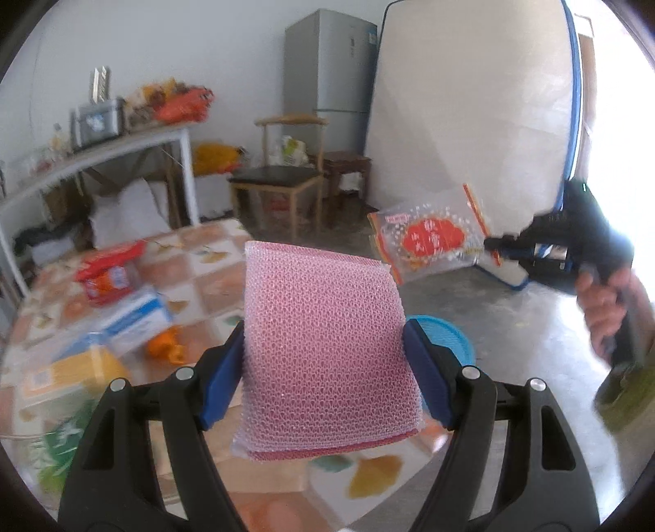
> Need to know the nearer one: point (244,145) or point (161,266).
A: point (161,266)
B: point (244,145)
A: point (161,266)
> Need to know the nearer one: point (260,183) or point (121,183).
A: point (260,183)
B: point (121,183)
A: point (260,183)
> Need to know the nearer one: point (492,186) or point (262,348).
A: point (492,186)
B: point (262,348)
B: point (262,348)
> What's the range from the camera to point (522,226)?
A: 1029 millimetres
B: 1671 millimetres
A: 1029 millimetres
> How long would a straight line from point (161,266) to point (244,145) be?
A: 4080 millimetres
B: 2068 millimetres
B: 2068 millimetres
